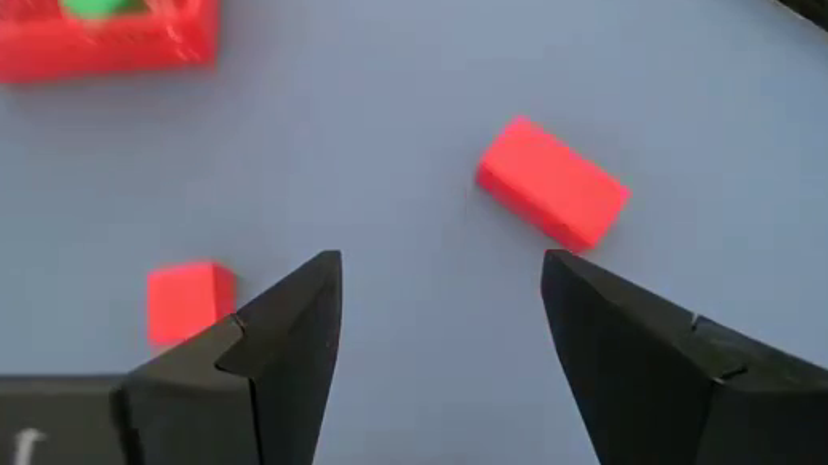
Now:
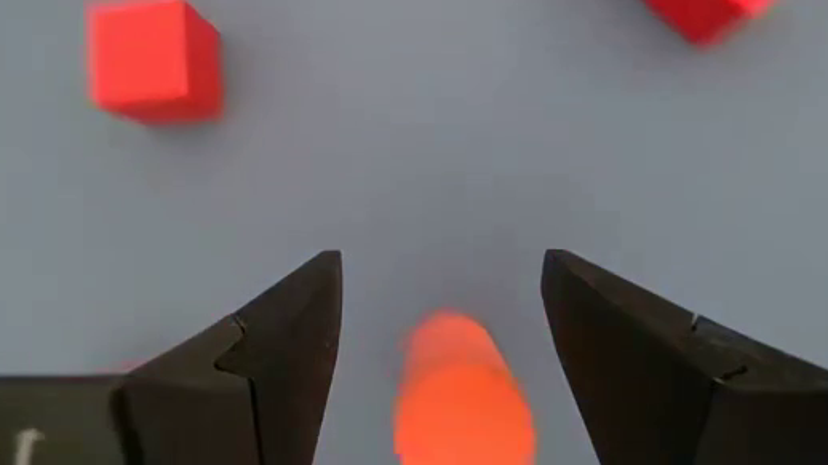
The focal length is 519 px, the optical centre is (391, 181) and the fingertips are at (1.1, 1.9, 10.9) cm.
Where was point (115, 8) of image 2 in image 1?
[167, 273]
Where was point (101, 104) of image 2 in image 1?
[152, 340]
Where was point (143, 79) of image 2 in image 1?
[185, 323]
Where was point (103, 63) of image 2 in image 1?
[156, 313]
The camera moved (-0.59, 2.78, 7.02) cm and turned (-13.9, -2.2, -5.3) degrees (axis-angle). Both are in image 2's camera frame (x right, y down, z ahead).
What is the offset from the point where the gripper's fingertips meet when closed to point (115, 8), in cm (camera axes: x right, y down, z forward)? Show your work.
Match in image 1: (167, 273)
Lens distortion: small
Without the rotation = (167, 273) rotated by (13.9, 2.2, 5.3) degrees = (191, 126)
Disparity in y = 126 - 8 = 118 px
Pixels from centre = 126 - 181 = -55 px
Depth = (focal length × move down - pixels from centre × move ahead) / disparity = (519 × 2.78 - (-55) × 7.02) / 118 = (1442.82 - (-386.1)) / 118 = 1828.92 / 118 = 15.5 cm
Right of the camera = (x - centre x) × depth / focal length = (115 - 391) × 15.5 / 519 = -8.2 cm
Down from the camera = (y - centre y) × depth / focal length = (8 - 181) × 15.5 / 519 = -5.2 cm
Offset = (right, down, depth) - fingertips = (-8.2, -5.2, 15.5) - (1.1, 1.9, 10.9) = (-9.3, -7.1, 4.6) cm
Would the fingertips close on that exact spot? no
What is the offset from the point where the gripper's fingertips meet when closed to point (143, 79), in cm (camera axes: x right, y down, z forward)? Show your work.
Match in image 1: (185, 323)
Lens distortion: small
Without the rotation = (185, 323) rotated by (13.9, 2.2, 5.3) degrees = (208, 175)
Disparity in y = 175 - 79 = 96 px
Pixels from centre = 175 - 181 = -6 px
Depth = (focal length × move down - pixels from centre × move ahead) / disparity = (519 × 2.78 - (-6) × 7.02) / 96 = (1442.82 - (-42.12)) / 96 = 1484.94 / 96 = 15.5 cm
Right of the camera = (x - centre x) × depth / focal length = (143 - 391) × 15.5 / 519 = -7.4 cm
Down from the camera = (y - centre y) × depth / focal length = (79 - 181) × 15.5 / 519 = -3.0 cm
Offset = (right, down, depth) - fingertips = (-7.4, -3.0, 15.5) - (1.1, 1.9, 10.9) = (-8.5, -4.9, 4.6) cm
Would the fingertips close on that exact spot? no
